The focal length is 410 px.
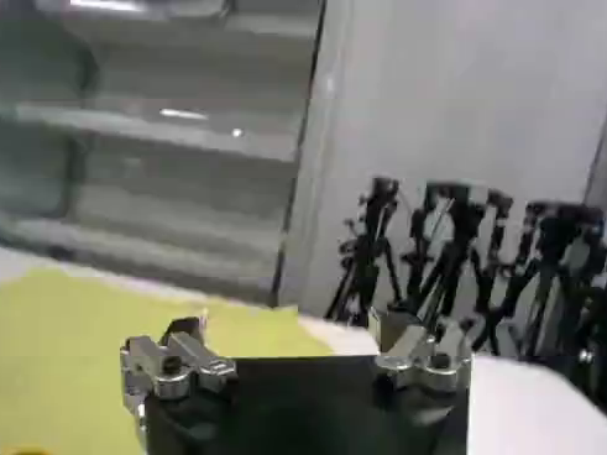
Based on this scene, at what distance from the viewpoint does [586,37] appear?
1085mm

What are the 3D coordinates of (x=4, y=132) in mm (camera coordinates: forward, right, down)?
(1170, -892, -282)

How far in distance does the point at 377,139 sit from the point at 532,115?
40.7 cm

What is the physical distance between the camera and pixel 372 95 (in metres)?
1.152

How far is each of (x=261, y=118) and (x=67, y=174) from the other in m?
0.602

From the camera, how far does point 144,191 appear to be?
1.164m

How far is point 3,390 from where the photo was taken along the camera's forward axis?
28.7 centimetres

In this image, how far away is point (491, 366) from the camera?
0.501m

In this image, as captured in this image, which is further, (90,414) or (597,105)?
(597,105)

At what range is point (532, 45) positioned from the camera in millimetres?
1099

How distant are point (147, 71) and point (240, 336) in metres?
0.980

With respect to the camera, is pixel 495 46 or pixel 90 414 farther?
pixel 495 46

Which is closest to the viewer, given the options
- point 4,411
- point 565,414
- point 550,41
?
point 4,411

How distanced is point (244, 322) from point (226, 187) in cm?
70.3

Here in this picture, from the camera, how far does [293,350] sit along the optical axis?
444 millimetres

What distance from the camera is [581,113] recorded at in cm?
110.6

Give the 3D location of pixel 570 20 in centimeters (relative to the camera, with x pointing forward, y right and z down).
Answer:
(108.3, 68.1, -52.8)
